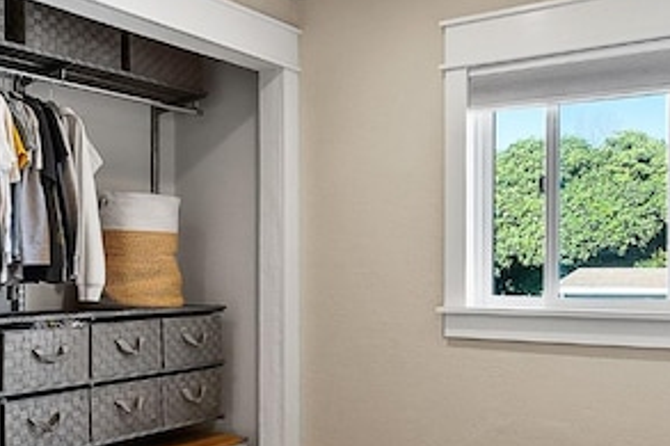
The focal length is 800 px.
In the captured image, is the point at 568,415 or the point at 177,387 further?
the point at 177,387

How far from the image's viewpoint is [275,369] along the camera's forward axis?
11.3 ft

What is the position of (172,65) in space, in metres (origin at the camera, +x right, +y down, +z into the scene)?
(-0.70, -0.69, 3.77)

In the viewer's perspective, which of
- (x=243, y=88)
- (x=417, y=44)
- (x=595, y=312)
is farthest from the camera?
(x=243, y=88)

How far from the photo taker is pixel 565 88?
9.35 feet

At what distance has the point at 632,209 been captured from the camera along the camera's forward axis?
275 cm

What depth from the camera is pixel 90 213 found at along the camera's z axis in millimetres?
3132

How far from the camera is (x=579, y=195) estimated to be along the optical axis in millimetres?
2885

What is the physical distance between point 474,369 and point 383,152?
94 cm

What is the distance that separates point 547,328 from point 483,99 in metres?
0.90

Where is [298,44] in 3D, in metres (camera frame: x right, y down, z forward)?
(-0.14, -0.75, 3.52)

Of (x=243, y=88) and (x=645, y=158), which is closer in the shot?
(x=645, y=158)

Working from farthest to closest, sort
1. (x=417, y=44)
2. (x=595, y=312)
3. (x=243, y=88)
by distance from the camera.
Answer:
(x=243, y=88) > (x=417, y=44) > (x=595, y=312)

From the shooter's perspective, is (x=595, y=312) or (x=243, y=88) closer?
(x=595, y=312)

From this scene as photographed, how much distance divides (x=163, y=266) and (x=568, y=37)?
1.88m

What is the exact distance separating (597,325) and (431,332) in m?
0.68

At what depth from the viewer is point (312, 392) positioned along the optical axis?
340cm

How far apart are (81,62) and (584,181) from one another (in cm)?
199

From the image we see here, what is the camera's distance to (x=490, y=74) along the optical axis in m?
3.00

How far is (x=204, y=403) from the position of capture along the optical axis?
352 cm

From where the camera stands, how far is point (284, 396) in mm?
3402

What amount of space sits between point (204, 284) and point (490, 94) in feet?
5.42

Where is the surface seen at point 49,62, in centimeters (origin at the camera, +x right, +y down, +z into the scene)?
(-107, -60, 331)
